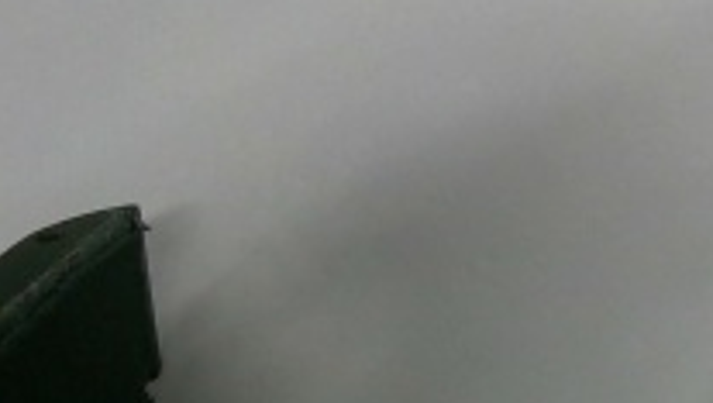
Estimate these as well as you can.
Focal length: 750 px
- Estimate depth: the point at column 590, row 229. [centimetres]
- I'd say 10.9 cm.
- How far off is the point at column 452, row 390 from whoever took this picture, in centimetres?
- I'd estimate 10.3 cm.
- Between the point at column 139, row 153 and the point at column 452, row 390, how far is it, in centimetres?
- Approximately 6.1 cm.
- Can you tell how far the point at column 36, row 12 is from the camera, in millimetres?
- About 136 mm from the camera.
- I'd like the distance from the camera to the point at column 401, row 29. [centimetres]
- Approximately 12.6 cm.
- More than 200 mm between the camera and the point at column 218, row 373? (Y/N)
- N
